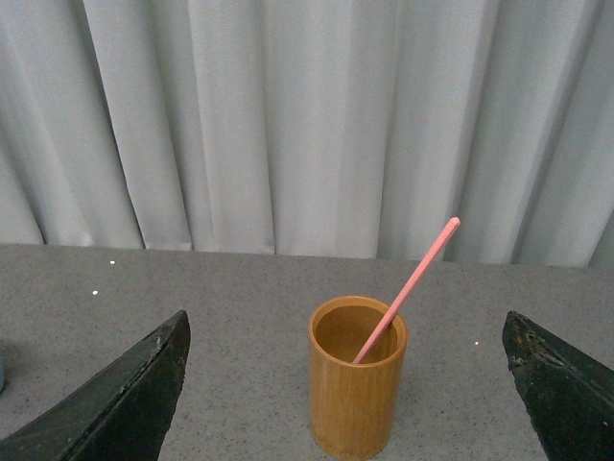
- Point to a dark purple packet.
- I can't tell, because I don't see any dark purple packet.
- Can the camera see the holder right now? True or false?
- true
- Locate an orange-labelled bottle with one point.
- I can't see the orange-labelled bottle here.
- If I'm looking through this camera, how far away is point 331,418? Answer in a sentence.
- That's 32.4 cm.
- Estimate the distance that separates point 119,73 and point 540,329. Tell me briefly.
- 55.1 cm
